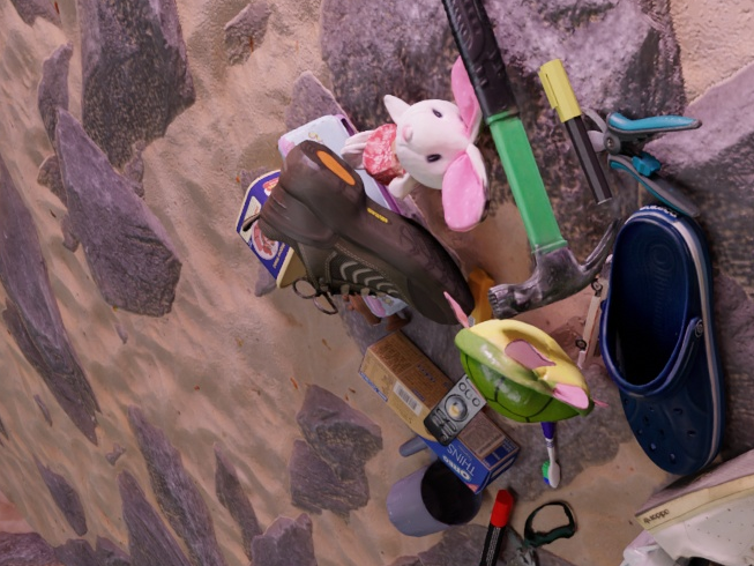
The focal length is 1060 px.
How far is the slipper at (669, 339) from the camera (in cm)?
91.9
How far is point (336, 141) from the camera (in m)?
1.07
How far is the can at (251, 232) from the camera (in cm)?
125.0
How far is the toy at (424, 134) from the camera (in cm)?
99.1
